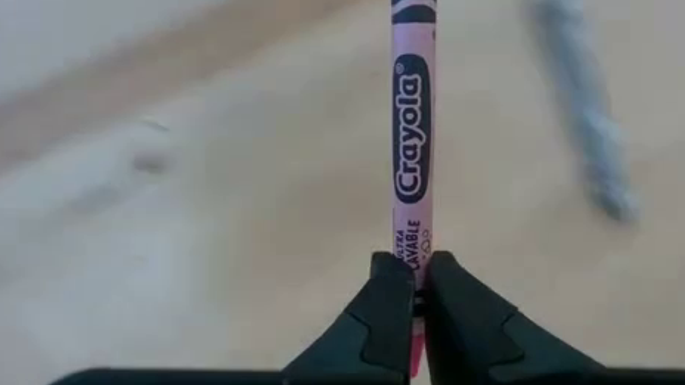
**Which is more close to camera, point column 415, row 323 or point column 620, row 74?**
point column 415, row 323

**Find the distance between point column 625, row 213 and the camera.**
6.9 inches

**Quick sanity check: point column 437, row 148 more than 10 inches out from the camera? (yes/no)**
no

**From this vantage point, how far off is point column 108, row 264?**
6.6 inches

**For this image, determine the depth of point column 214, row 264.**
6.7 inches

**What's the depth to point column 470, row 28?**
6.4 inches

